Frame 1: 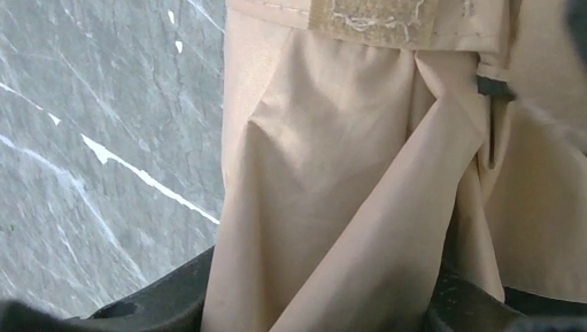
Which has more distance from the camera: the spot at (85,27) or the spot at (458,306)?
My answer is the spot at (85,27).
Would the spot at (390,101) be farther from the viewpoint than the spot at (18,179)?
No.
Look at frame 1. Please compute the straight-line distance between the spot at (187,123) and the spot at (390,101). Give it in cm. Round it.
About 14 centimetres.
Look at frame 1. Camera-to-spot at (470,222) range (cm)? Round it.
Roughly 10 centimetres from the viewpoint.
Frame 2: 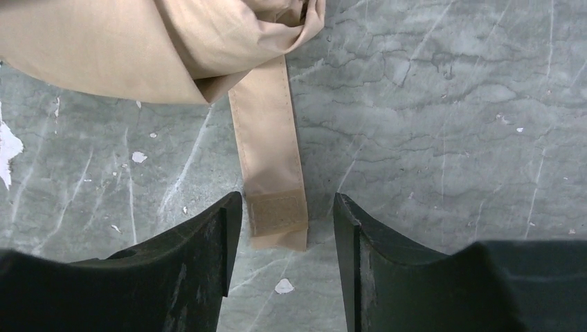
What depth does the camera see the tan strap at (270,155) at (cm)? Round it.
Its depth is about 15 centimetres.
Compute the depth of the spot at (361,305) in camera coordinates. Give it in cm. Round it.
I'd estimate 8 centimetres.
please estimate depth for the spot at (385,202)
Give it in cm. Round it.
The depth is 15 centimetres.
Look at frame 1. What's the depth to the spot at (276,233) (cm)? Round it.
That's 8 centimetres.
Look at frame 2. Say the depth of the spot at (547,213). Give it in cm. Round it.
It's about 14 centimetres away.
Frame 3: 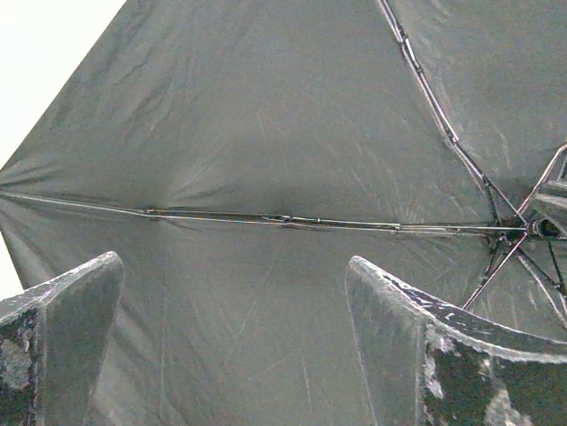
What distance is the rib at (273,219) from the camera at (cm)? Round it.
It's 42 centimetres away.
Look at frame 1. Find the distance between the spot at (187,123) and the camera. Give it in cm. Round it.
Maybe 21 centimetres.
